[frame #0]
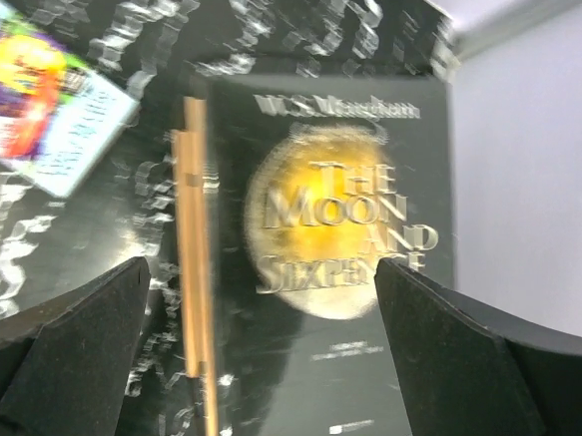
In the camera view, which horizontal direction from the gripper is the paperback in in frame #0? left
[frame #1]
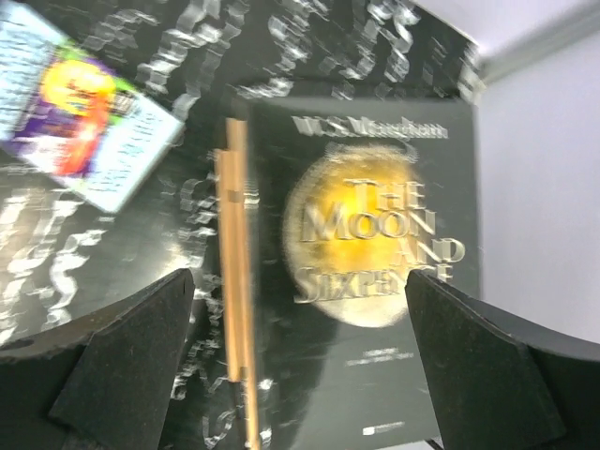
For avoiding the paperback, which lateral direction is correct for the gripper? right
